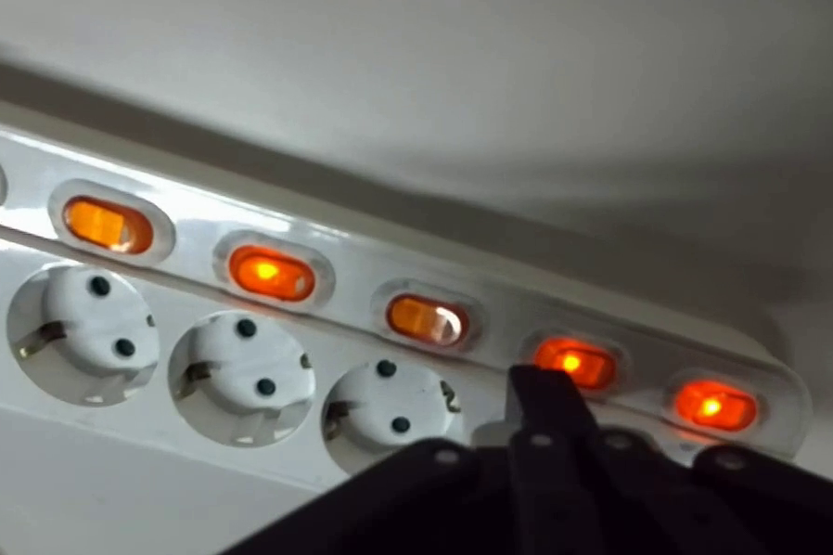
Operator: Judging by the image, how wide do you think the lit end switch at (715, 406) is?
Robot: Best guess: 1.5 centimetres.
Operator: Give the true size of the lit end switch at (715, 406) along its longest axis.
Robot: I'd put the lit end switch at (715, 406) at 2.5 centimetres.
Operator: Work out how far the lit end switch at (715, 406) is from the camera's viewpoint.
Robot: Somewhere near 18.8 centimetres.
